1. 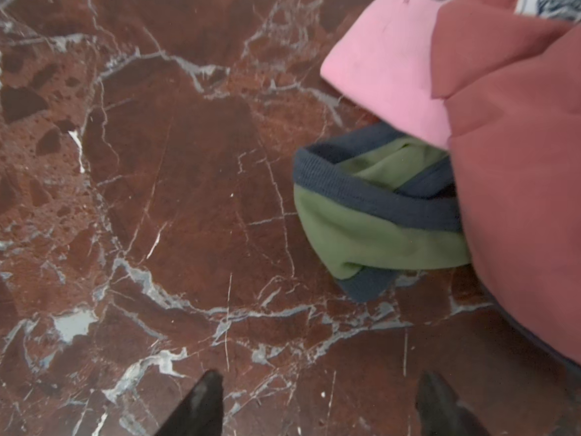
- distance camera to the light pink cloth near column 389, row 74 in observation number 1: 189 mm.
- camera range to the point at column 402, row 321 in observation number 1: 173 mm.
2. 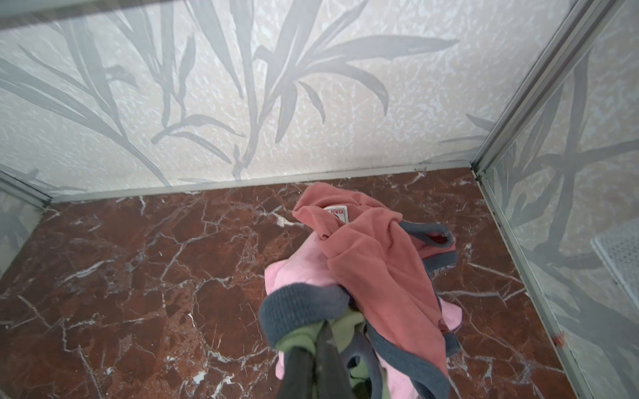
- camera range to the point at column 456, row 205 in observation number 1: 176 mm.
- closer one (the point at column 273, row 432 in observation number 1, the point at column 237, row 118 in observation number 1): The point at column 273, row 432 in observation number 1.
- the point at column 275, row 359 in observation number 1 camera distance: 175 mm.
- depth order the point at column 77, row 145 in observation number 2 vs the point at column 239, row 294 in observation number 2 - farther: The point at column 77, row 145 in observation number 2.
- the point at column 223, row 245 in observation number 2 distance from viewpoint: 496 mm.
